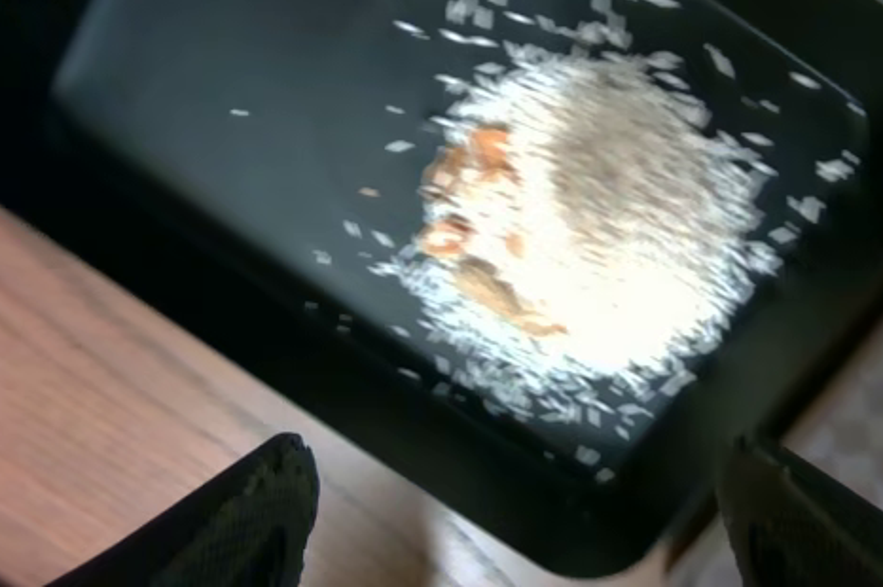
Q1. How far would my fingertips travel in a straight line to get to the black tray seen at (57, 105)?
A1. 22.7 cm

